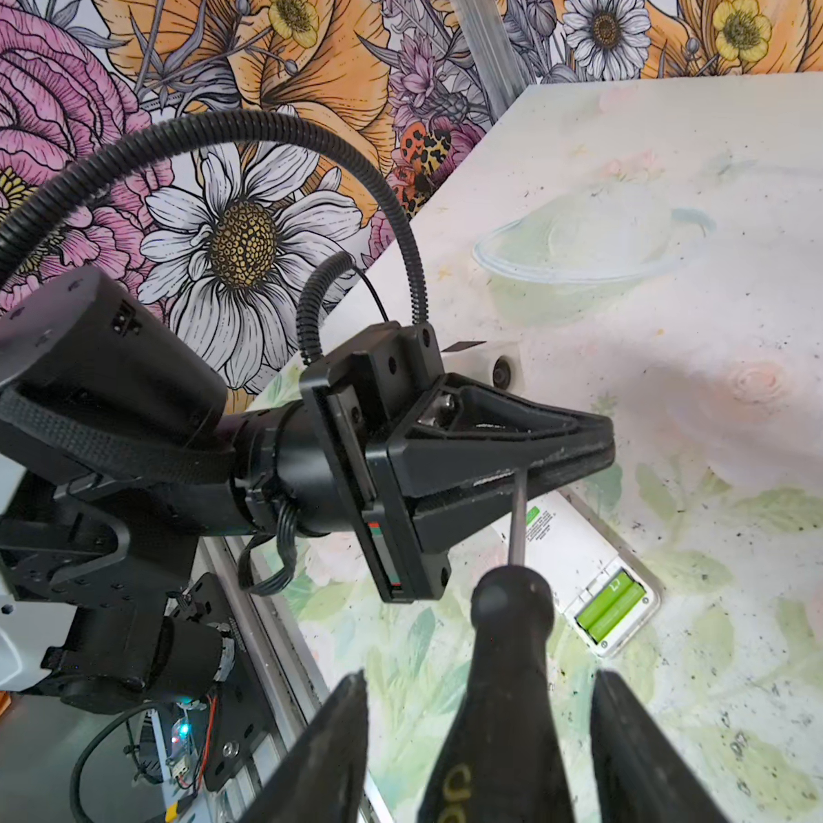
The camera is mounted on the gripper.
If the jaws kept going straight ahead, would they pass within 0.03 metres of the screwdriver seen at column 519, row 512?
A. Yes
B. No
A.
In the left-right direction, how far is the white remote control seen at column 551, row 541 from the fingers?
A. 0.06 metres to the left
B. 0.06 metres to the right
B.
how far ahead of the gripper tips is the white remote control seen at column 551, row 541 along its axis
A. 0.09 metres
B. 0.20 metres
C. 0.43 metres
D. 0.04 metres
B.
